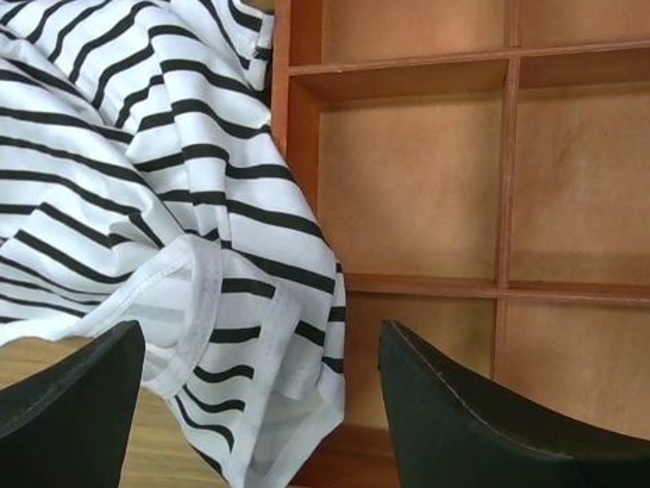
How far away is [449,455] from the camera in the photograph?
88 mm

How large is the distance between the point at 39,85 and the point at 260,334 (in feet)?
0.54

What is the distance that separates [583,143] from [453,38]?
7.0cm

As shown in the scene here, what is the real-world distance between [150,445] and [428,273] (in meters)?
0.18

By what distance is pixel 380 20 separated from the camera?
0.25 meters

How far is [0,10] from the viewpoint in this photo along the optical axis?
282 millimetres

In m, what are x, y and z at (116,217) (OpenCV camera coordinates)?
(-0.094, -0.012, 0.241)

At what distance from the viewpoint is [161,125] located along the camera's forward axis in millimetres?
231

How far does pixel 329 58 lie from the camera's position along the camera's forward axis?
0.26m

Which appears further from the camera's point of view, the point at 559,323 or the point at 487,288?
the point at 559,323

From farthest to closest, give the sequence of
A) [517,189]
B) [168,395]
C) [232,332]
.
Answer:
[517,189]
[168,395]
[232,332]

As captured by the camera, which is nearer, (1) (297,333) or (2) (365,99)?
(1) (297,333)

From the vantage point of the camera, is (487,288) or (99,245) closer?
(487,288)

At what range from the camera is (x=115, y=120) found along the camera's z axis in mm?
258

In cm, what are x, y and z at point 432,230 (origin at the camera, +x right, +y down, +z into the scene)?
(4.7, -0.6, 24.8)

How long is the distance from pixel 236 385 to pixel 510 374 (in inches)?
4.68

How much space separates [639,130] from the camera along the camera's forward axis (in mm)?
227

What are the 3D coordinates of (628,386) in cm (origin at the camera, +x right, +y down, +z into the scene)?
(12.2, 5.8, 22.8)

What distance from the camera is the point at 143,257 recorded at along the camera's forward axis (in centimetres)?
22.2

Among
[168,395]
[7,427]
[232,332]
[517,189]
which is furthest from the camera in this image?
[517,189]

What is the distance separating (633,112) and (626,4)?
0.140 ft

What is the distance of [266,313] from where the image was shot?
0.19 m

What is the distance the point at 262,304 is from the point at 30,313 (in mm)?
194
